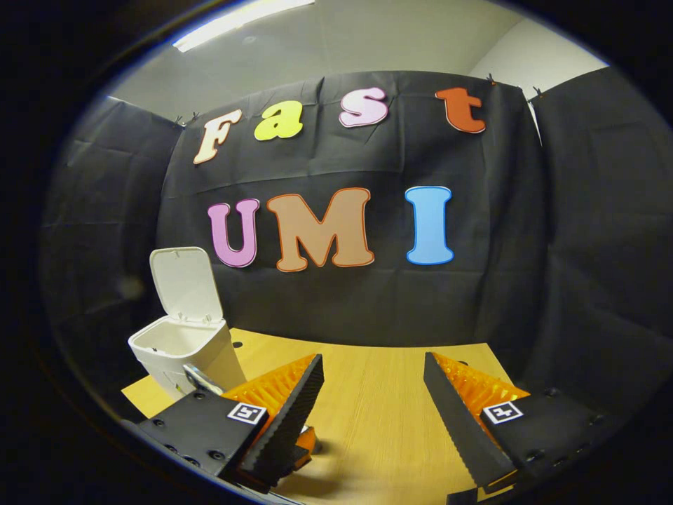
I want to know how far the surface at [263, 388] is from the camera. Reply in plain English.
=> 3.7 inches or so.
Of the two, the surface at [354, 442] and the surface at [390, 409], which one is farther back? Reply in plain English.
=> the surface at [390, 409]
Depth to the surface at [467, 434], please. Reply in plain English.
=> The surface at [467, 434] sits about 2.1 inches away.
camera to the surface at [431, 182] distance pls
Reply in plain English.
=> It's roughly 29.3 inches from the lens.
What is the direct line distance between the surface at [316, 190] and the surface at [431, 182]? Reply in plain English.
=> ~16.5 inches
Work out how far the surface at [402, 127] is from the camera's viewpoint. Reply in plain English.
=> That's 29.6 inches.
